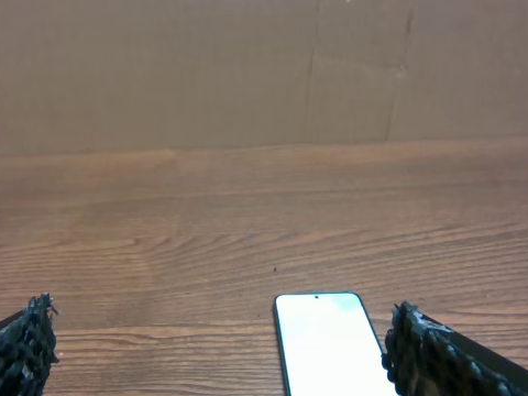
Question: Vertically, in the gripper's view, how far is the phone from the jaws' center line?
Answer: down 0.147 meters

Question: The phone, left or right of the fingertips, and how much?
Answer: right 0.080 meters

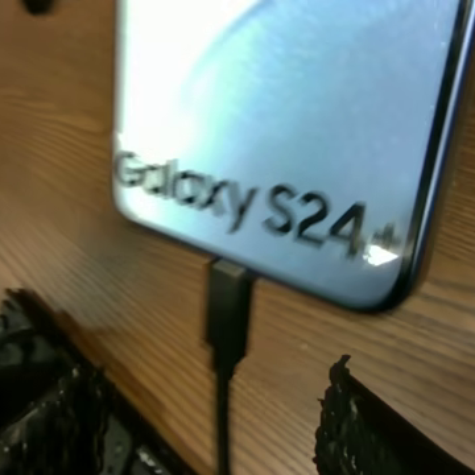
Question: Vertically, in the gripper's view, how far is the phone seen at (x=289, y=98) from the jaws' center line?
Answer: up 0.062 meters

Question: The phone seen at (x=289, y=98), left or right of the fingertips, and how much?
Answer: right 0.012 meters

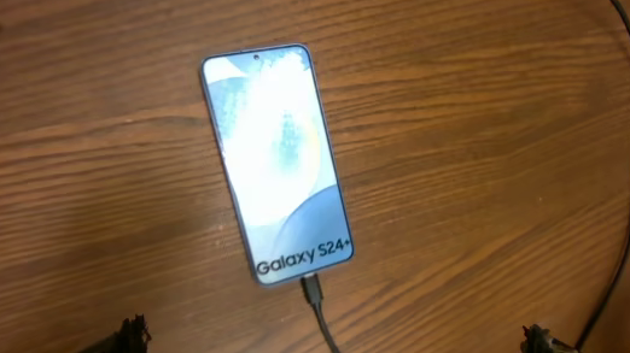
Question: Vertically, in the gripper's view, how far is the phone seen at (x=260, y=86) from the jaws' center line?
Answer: up 0.032 meters

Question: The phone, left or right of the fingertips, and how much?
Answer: left 0.052 meters

